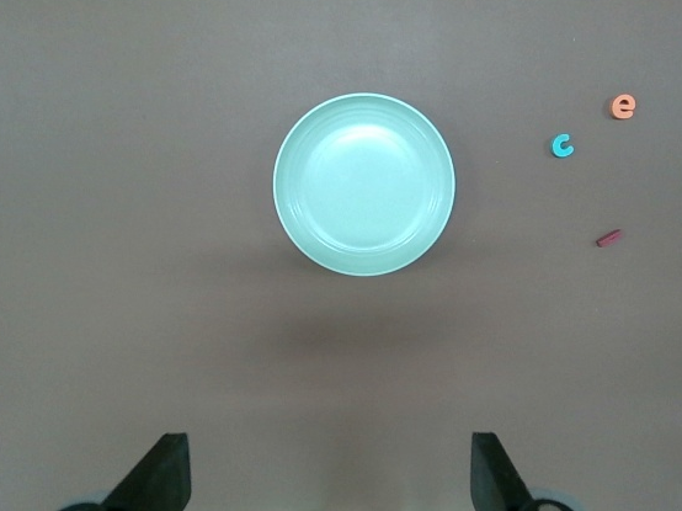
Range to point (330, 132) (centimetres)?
Roughly 52.4 cm.

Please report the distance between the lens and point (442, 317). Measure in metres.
Somewhere near 0.577 m.

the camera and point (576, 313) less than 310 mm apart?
no

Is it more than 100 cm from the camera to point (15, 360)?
no

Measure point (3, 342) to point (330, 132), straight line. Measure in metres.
Around 0.484 m, point to point.

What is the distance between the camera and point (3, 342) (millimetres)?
Somewhere near 607 mm.

